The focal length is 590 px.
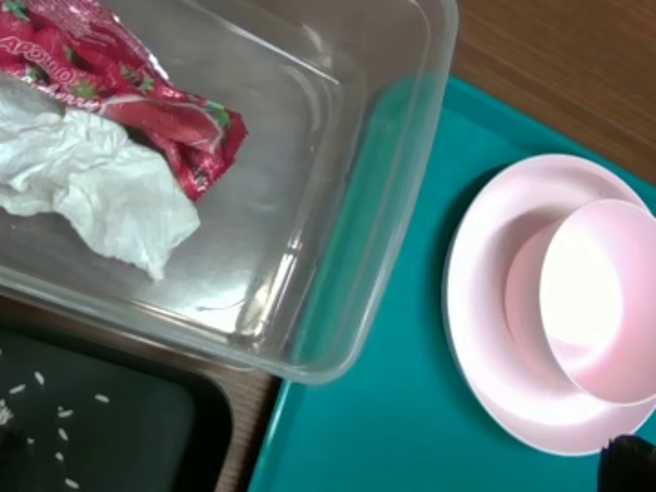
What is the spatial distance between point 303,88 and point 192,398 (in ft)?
0.595

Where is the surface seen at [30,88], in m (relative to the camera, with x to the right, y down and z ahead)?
(-0.128, -0.068, 0.251)

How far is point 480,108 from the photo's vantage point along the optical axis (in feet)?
1.237

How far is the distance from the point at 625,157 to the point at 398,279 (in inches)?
8.51

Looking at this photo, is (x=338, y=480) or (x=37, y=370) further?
(x=338, y=480)

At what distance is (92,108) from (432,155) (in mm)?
203

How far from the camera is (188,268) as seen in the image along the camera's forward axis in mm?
307

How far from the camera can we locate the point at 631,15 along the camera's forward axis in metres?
0.461

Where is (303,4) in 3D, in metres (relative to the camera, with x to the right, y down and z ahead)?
(-0.013, -0.126, 0.309)

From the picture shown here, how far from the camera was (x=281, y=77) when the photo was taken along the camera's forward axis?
0.336 m

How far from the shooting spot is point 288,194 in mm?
332

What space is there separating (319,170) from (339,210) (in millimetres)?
28

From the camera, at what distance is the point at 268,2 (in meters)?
0.319

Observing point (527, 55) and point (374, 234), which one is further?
point (527, 55)

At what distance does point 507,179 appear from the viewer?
1.225ft

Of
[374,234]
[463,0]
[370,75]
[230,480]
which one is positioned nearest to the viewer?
[374,234]

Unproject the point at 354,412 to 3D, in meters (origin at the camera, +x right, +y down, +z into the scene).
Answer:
(0.015, 0.094, 0.333)

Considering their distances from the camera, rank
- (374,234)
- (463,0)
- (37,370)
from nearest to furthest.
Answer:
(374,234) → (37,370) → (463,0)

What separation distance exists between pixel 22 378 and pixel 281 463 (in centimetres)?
13.6

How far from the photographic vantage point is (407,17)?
27.6 centimetres

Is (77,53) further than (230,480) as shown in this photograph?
No

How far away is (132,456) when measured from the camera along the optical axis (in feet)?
0.939

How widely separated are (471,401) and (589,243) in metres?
0.138
